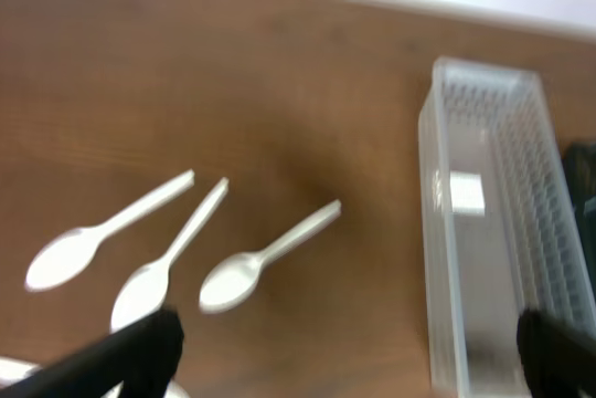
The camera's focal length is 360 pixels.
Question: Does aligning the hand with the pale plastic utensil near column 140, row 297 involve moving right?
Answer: nope

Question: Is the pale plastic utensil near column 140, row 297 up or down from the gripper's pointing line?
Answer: Shift down.

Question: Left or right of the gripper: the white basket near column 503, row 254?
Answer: Right.

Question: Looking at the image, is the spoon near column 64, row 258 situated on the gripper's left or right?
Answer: Left, judging by the image.

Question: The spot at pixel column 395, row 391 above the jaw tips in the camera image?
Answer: Nope.

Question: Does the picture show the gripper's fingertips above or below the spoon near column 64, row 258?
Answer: The gripper's fingertips appear below the spoon near column 64, row 258 in the picture.

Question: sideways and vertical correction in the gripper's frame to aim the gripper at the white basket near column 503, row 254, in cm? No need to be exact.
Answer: To line the gripper up with the white basket near column 503, row 254 in its own frame, it should move 18 centimetres right and 16 centimetres down.

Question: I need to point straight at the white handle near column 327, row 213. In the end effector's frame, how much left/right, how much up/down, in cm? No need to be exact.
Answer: It's 2 centimetres left and 12 centimetres down in the gripper's frame.

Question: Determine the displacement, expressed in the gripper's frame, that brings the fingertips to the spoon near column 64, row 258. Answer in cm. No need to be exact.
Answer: Using the gripper's own axes, the move from the fingertips to the spoon near column 64, row 258 is 26 centimetres left, 12 centimetres down and 20 centimetres forward.

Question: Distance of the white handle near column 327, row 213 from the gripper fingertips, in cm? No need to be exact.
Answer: Around 30 centimetres, I'd say.

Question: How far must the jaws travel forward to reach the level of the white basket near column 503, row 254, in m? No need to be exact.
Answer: 0.27 metres forward.

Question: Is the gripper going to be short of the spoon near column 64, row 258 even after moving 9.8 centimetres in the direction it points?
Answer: yep

